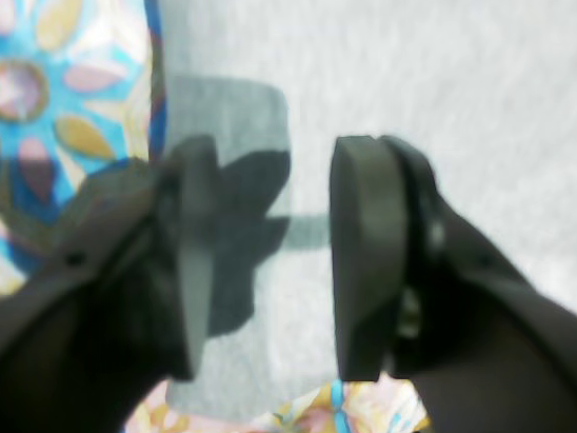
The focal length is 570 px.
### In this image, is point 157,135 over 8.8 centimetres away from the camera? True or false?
true

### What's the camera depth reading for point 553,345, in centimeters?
6.8 centimetres

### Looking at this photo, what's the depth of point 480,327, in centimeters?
8.0 centimetres

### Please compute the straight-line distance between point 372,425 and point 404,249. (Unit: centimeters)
15.3 centimetres

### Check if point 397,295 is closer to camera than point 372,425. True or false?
true

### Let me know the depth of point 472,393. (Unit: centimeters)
8.4 centimetres

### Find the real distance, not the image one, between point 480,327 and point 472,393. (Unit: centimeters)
1.1 centimetres

